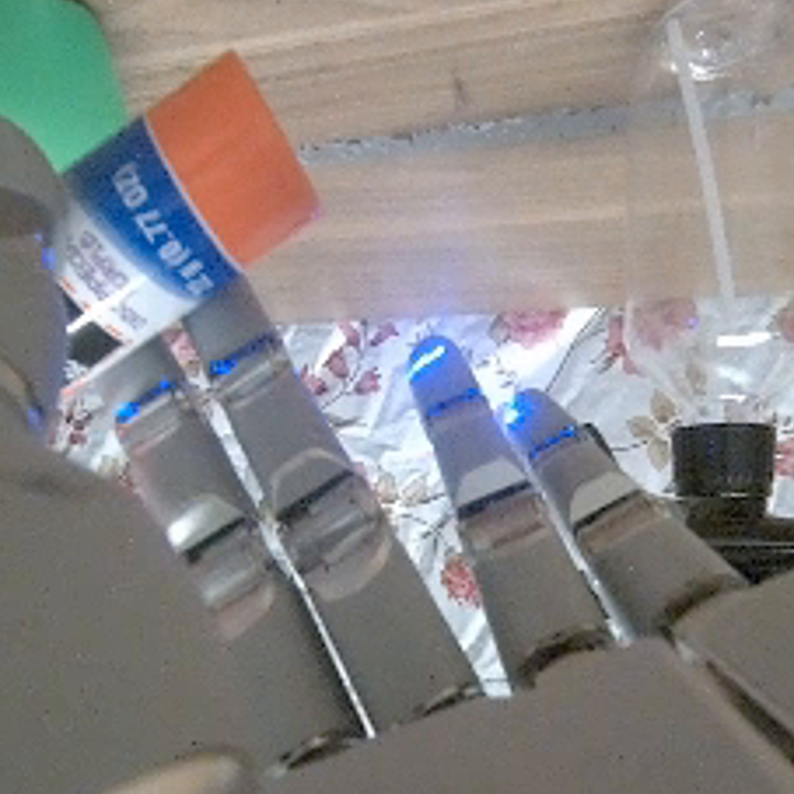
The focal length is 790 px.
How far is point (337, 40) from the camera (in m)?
0.27
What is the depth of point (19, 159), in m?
0.11
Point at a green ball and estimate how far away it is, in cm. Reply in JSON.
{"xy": [15, 61], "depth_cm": 22.6}
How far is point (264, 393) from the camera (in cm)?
13.3
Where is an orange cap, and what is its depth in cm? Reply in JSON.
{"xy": [211, 124], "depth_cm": 12.0}
